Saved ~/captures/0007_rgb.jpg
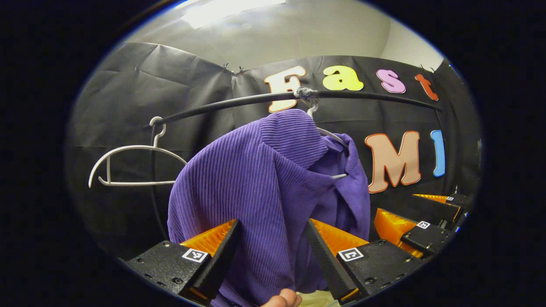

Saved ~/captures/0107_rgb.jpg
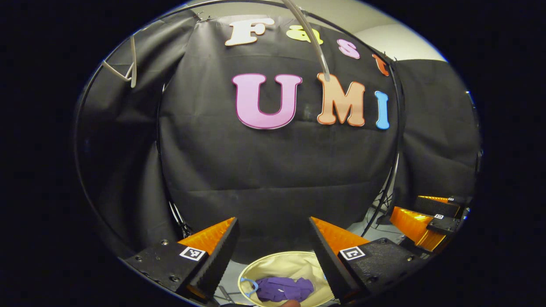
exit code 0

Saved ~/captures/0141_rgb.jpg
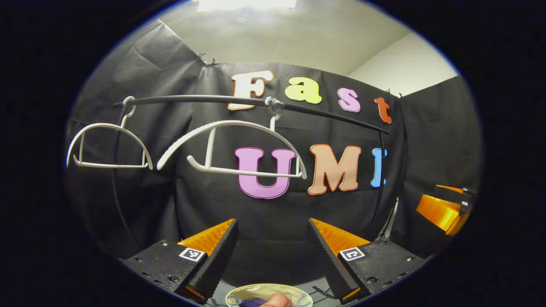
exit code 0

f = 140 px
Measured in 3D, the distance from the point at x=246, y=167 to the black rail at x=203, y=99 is 47.0 cm.
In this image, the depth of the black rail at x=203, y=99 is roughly 24.5 cm.
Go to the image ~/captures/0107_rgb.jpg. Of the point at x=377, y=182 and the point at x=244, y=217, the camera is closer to the point at x=244, y=217.
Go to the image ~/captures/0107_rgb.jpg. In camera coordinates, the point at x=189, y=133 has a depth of 49.0 cm.
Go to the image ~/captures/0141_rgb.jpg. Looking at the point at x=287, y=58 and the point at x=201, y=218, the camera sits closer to the point at x=201, y=218.
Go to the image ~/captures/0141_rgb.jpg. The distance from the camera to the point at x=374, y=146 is 72.4 cm.
